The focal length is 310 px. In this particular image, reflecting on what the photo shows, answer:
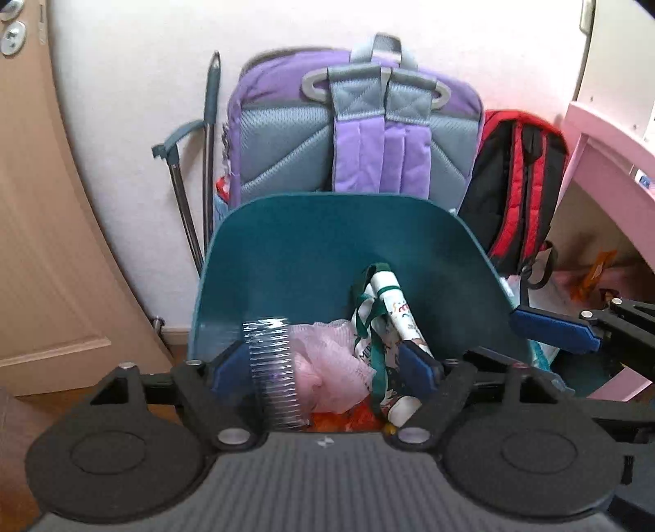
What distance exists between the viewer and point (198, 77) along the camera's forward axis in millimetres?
386

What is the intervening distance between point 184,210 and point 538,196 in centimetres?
66.3

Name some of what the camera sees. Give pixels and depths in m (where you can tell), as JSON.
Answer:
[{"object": "green-and-white packaging", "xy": [389, 323], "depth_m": 0.323}, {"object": "pink mesh puff", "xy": [327, 364]}]

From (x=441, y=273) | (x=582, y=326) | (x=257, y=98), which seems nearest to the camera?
(x=582, y=326)

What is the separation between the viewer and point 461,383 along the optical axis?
0.08 metres

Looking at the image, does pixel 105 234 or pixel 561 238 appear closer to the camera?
pixel 105 234

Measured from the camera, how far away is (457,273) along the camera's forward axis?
0.28 metres

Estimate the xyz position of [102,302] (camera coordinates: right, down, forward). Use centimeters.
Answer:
(-50.2, 6.4, 55.7)

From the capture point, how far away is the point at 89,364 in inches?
26.49

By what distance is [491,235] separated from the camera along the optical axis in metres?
0.53

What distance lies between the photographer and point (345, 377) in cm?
32.2

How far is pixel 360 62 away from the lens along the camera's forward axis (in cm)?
23.6

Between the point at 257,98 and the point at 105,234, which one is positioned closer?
the point at 257,98

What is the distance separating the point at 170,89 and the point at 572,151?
0.77 m

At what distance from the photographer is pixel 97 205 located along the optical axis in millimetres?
507

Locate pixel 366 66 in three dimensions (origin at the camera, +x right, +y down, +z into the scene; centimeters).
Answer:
(3.8, -19.2, 23.6)

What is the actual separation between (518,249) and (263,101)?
55.6 cm

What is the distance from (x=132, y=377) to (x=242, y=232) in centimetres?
20.9
